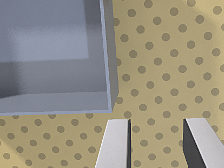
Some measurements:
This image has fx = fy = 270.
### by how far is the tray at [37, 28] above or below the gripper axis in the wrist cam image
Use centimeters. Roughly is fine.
Nudge it 3 cm up.

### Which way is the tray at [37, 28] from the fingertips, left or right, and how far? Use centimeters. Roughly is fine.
Approximately 8 cm to the left.

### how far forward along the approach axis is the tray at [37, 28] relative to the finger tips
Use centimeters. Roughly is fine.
Approximately 10 cm.

